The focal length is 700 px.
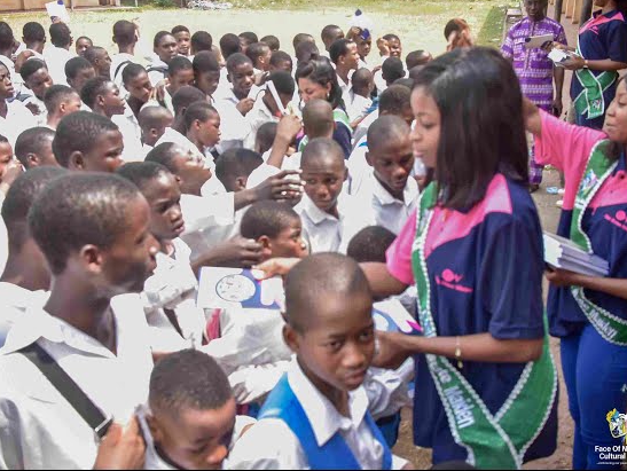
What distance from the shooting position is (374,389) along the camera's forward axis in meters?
2.24

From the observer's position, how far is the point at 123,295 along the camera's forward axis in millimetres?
1946

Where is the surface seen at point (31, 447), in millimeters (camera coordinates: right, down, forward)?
(-645, 485, 1599)

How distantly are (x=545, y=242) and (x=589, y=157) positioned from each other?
498 mm

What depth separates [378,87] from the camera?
6767 mm

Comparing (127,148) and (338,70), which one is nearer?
(127,148)

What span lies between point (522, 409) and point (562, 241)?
0.61m

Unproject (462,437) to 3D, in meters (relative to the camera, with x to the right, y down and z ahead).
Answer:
(0.38, 0.52, 1.80)

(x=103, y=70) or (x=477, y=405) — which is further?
(x=103, y=70)

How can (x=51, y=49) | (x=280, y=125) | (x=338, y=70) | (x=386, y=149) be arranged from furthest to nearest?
(x=51, y=49) > (x=338, y=70) > (x=280, y=125) > (x=386, y=149)

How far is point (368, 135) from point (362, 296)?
1778 millimetres

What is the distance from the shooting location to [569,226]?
257cm

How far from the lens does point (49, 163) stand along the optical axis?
11.4 feet

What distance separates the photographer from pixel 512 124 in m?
1.67

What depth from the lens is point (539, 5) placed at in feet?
19.8

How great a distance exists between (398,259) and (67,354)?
923 millimetres

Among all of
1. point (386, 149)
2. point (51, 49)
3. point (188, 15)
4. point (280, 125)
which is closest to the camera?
point (386, 149)

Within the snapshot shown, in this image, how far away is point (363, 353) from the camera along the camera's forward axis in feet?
5.33

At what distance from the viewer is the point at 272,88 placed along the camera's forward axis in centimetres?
508

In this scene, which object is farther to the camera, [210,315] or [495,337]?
[210,315]

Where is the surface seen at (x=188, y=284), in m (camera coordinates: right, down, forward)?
(-0.42, 0.17, 2.35)

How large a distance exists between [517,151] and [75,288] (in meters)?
1.13

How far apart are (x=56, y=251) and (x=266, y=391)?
33.0 inches
